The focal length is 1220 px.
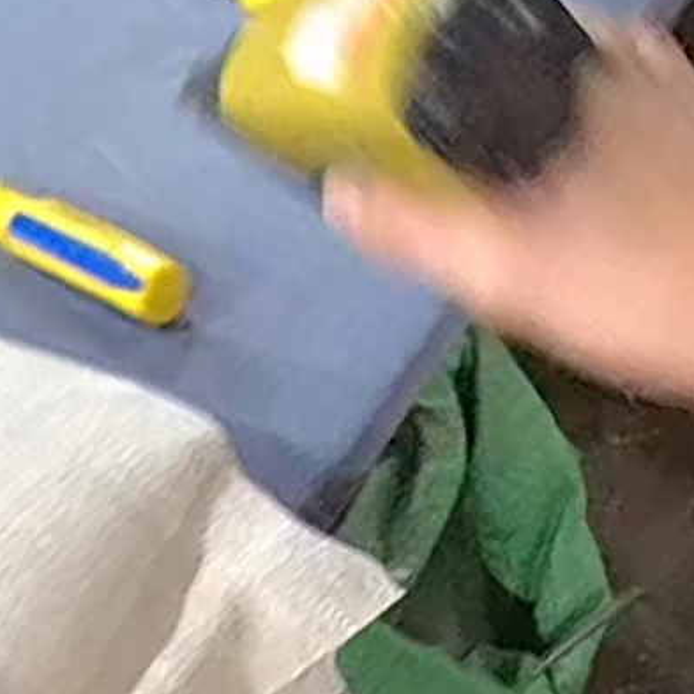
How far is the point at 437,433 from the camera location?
565 millimetres

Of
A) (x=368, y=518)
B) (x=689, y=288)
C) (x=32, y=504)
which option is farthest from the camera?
(x=368, y=518)

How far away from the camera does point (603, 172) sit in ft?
0.942

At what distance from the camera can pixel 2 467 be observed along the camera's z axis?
0.361 meters

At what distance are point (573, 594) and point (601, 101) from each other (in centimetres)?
47.1

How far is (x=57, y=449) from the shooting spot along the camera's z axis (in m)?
0.366

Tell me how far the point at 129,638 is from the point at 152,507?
40mm

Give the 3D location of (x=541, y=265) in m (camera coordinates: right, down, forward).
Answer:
(0.048, -0.020, 0.303)

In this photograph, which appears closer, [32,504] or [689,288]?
[689,288]

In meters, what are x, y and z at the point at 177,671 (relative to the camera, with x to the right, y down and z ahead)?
(-0.050, 0.096, 0.357)

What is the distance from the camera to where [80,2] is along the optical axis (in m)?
0.678

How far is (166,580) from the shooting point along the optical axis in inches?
14.49

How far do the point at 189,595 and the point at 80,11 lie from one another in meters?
0.407

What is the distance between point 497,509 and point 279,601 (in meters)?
0.343

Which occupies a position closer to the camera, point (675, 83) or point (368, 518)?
point (675, 83)

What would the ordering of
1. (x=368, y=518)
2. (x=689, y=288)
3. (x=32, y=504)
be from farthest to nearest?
(x=368, y=518)
(x=32, y=504)
(x=689, y=288)

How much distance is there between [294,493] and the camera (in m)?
0.438

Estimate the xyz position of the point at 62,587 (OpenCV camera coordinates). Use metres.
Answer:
(-0.081, 0.069, 0.348)

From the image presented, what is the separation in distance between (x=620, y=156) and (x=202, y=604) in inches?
7.21

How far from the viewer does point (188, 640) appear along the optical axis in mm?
363

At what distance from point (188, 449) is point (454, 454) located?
0.216 m

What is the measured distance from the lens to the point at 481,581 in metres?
0.691
